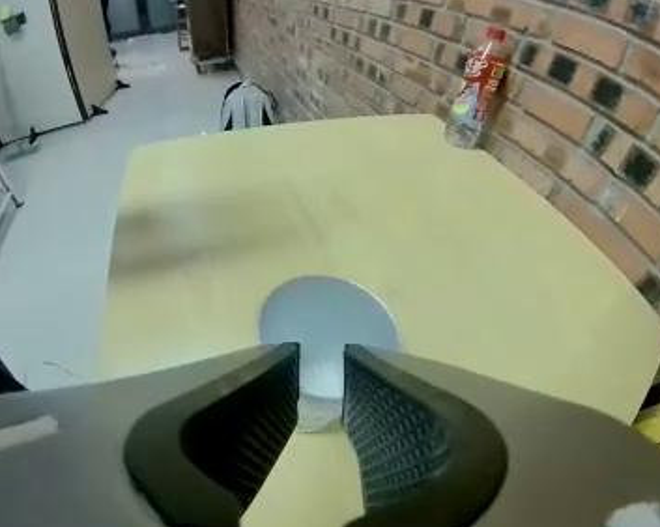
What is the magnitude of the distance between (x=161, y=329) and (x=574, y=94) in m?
0.571

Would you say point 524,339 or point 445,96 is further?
point 445,96

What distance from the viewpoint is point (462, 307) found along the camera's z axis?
0.261 metres

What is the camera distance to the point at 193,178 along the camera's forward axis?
0.330 meters

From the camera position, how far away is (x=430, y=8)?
41.8cm

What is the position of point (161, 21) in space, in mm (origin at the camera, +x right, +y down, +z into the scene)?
(-2898, -3963, 3260)

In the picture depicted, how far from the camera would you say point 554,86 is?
301mm

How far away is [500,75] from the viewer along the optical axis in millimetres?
345

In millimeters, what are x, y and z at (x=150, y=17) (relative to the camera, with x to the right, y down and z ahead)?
(-3074, -3989, 3145)

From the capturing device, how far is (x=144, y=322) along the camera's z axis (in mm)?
217

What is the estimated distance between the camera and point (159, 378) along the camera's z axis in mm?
78

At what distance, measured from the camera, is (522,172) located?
1.348 feet

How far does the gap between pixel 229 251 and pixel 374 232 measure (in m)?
0.155

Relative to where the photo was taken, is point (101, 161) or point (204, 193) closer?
point (204, 193)

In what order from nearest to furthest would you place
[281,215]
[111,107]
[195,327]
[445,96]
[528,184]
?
[195,327] < [281,215] < [528,184] < [445,96] < [111,107]

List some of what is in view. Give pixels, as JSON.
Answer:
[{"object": "cup", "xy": [322, 305]}]

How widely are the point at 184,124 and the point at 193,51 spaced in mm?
1347

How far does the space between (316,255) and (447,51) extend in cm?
50.2
